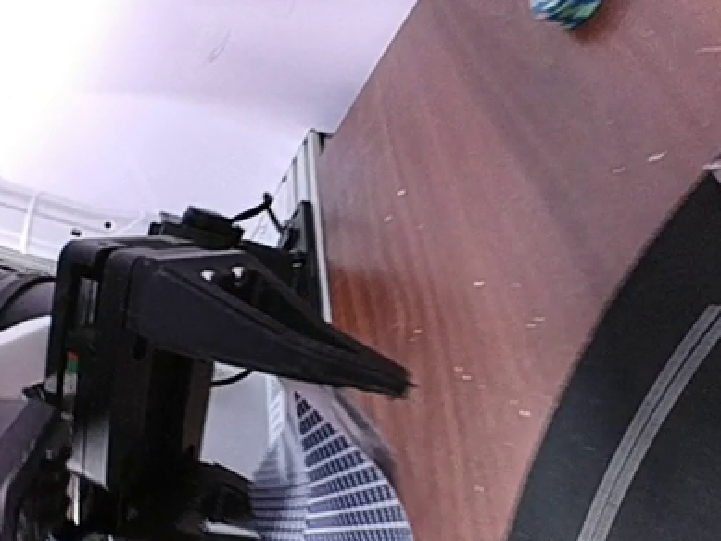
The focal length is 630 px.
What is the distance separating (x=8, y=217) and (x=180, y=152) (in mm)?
314

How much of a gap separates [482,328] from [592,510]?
12.6 centimetres

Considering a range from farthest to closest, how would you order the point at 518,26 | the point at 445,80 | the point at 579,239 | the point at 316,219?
the point at 316,219 > the point at 445,80 > the point at 518,26 > the point at 579,239

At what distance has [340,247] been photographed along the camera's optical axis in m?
0.543

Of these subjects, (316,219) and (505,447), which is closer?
(505,447)

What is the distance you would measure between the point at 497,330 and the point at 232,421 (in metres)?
0.447

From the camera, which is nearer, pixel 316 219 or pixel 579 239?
pixel 579 239

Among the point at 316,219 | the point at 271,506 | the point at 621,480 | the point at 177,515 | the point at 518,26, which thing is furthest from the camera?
the point at 316,219

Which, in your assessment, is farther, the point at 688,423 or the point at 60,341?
the point at 688,423

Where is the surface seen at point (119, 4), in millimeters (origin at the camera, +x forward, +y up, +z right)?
(590, 281, -253)

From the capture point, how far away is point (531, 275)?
304 mm

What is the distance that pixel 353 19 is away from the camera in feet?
2.045

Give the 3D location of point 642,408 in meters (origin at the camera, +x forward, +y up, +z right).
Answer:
(0.217, -0.051, 0.106)

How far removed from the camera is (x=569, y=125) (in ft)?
1.009

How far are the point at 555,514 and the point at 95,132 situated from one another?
2.187ft

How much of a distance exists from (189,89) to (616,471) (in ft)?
2.001

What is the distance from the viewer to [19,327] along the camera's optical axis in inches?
7.04

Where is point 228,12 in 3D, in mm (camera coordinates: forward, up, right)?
(612, 270, -139)

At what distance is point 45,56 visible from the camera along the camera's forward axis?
62.0cm

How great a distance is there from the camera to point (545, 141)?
1.064 ft

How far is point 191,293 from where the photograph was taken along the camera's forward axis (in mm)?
162

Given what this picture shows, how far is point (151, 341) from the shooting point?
17.3 centimetres

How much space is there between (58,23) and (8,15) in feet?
0.198
